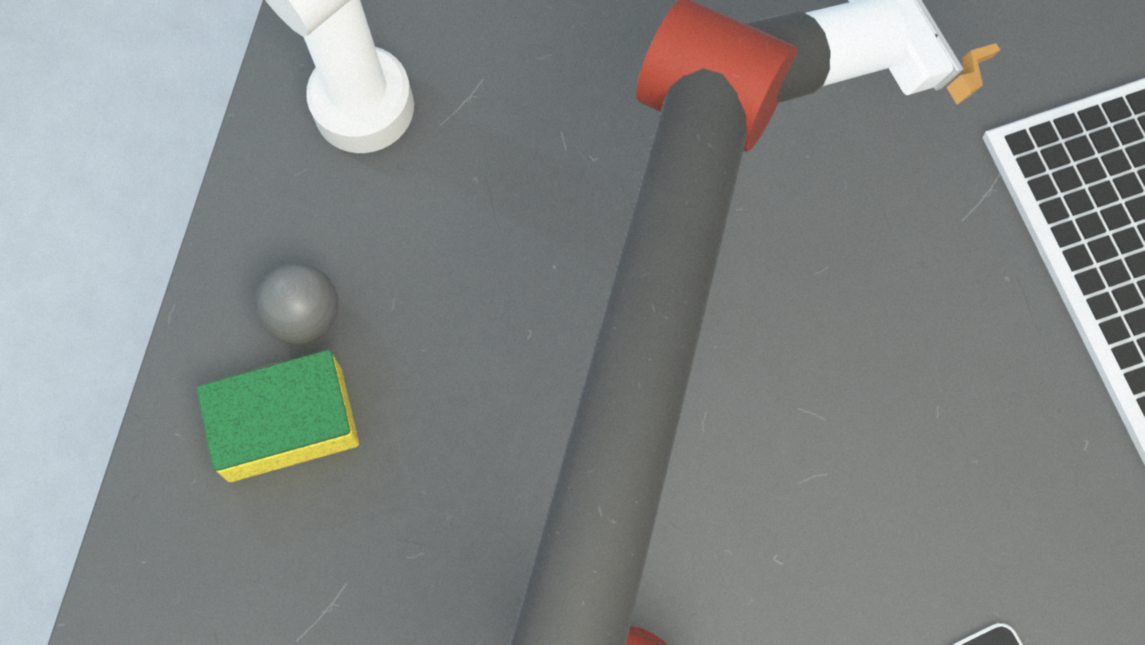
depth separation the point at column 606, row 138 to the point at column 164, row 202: 978 mm.
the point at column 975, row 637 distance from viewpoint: 937 mm.
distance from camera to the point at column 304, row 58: 1108 mm.
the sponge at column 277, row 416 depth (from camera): 972 mm.
